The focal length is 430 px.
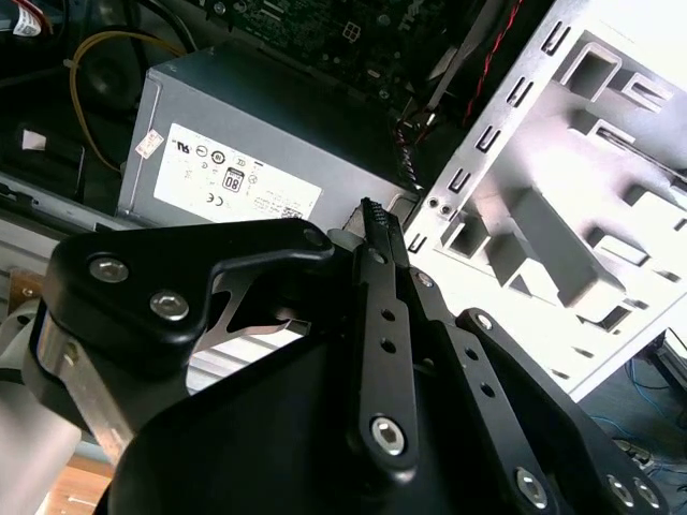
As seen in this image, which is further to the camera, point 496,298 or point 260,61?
point 496,298

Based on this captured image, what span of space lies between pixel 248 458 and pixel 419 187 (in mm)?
181

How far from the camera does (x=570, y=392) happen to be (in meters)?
0.51

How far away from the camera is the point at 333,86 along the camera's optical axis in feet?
1.06

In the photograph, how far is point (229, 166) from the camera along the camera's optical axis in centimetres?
20.9

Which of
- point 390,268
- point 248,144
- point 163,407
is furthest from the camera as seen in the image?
point 248,144

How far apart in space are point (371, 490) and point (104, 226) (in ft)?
0.69

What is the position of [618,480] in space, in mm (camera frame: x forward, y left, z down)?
(78, -52, 42)

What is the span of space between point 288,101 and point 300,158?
0.188 feet

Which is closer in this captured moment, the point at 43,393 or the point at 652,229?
the point at 43,393

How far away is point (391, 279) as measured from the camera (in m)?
0.12

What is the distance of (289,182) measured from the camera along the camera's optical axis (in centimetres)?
21.3

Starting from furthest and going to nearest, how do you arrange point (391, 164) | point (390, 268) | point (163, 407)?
point (391, 164), point (390, 268), point (163, 407)

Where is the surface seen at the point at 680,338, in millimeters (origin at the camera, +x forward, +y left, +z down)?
(1231, -990, 248)

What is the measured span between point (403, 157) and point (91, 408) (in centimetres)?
21.5

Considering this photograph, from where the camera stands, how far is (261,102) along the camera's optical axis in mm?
220

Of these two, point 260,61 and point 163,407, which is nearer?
point 163,407

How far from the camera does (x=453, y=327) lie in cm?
10.4

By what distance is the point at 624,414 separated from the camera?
5.740 feet

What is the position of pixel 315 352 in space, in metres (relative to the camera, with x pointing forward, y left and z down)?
(0.087, 0.006, 0.020)

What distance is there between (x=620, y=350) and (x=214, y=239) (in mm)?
524

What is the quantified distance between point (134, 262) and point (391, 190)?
5.91 inches

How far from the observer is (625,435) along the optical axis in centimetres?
183.0
